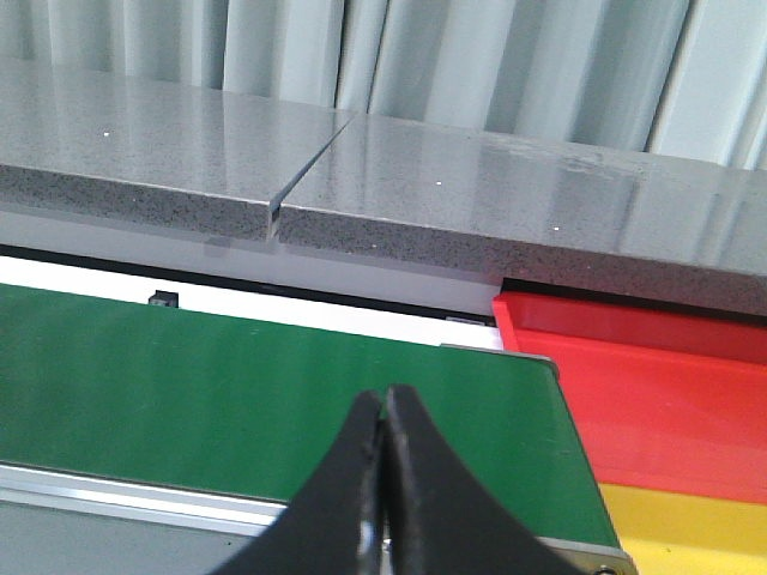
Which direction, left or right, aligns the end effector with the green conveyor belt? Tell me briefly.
Confirmed: left.
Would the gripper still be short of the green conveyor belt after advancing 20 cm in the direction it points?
no
